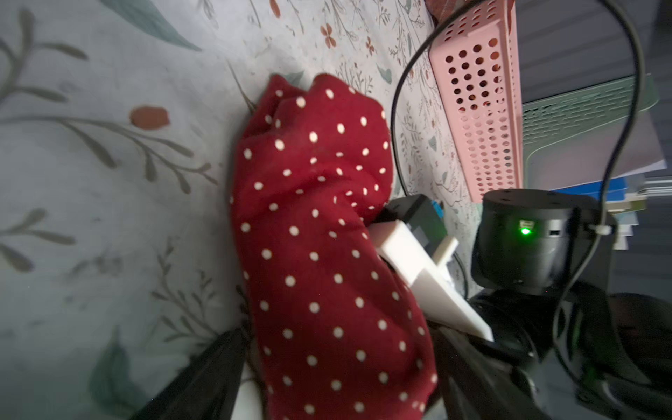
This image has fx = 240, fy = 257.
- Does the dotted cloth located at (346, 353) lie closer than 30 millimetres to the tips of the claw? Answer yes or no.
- yes
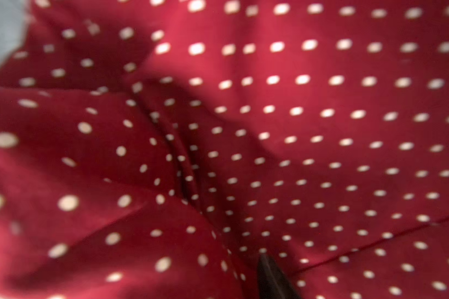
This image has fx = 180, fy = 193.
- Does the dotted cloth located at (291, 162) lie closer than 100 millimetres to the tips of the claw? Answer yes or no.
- yes
